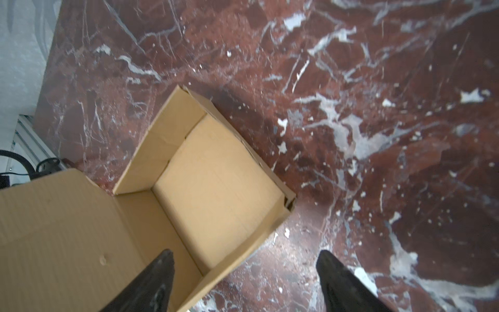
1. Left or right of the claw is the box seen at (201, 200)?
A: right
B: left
B
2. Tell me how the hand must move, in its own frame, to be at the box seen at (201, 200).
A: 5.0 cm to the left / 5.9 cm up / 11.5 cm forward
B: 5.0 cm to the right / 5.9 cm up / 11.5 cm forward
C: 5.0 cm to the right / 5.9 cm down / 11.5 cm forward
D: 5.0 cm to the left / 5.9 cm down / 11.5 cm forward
D
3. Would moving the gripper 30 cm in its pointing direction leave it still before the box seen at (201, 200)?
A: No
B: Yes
A
